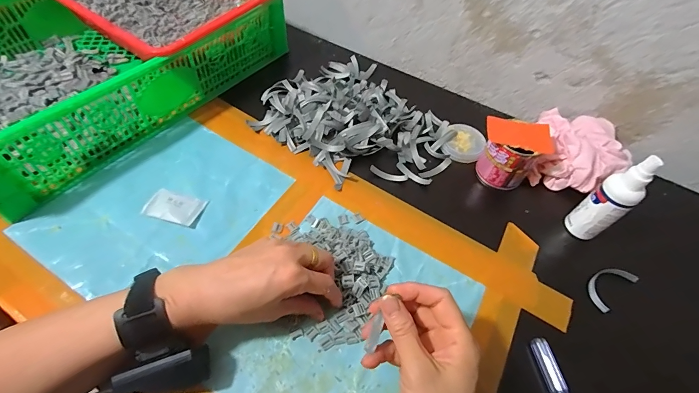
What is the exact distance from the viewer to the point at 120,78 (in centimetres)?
40.3

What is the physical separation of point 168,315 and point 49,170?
0.876 ft

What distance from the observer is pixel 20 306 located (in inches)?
13.37

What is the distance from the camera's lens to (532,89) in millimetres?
538

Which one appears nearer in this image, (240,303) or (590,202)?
(240,303)

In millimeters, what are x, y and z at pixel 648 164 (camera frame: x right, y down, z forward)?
(300, -32, 352)

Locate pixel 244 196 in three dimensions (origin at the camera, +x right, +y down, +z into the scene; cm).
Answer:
(-13.2, 0.0, 44.0)

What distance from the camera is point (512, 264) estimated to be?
41.5 centimetres

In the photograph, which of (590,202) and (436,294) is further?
(590,202)

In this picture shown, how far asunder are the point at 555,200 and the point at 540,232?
4.9cm

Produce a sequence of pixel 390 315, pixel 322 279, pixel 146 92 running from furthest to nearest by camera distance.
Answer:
pixel 146 92, pixel 322 279, pixel 390 315

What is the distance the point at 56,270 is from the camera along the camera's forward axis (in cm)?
36.1

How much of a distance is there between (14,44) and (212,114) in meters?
0.314

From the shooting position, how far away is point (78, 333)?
280 mm

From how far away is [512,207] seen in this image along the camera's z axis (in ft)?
1.695

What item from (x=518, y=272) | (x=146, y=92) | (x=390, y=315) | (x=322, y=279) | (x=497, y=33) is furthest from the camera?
(x=497, y=33)

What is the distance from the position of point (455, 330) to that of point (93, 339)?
28.7cm

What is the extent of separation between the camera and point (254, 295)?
0.972 feet

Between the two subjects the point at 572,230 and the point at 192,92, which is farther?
the point at 192,92

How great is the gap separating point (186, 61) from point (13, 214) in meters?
0.267

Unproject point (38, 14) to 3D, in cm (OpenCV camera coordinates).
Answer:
(-45.4, -26.6, 51.2)

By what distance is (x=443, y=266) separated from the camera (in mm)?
406

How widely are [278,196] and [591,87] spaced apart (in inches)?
18.05
